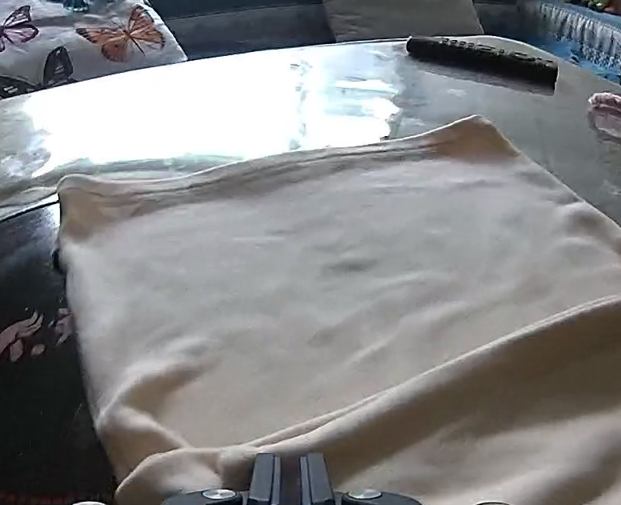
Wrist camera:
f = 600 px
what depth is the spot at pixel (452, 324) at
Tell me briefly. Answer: 0.242 meters or so.
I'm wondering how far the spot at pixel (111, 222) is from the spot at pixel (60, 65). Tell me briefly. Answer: Best guess: 1.218 meters.
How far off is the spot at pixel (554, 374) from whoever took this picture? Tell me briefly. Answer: Looks like 0.208 meters.
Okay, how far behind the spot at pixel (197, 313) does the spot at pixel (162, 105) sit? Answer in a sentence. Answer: Depth difference is 0.212 meters.
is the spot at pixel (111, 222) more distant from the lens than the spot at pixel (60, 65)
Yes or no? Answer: no
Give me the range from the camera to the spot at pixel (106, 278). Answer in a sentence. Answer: That's 0.261 meters.
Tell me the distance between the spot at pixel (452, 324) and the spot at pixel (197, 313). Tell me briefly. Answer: Roughly 0.107 meters.
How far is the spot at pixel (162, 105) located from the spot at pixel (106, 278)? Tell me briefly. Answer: 0.238 meters or so.
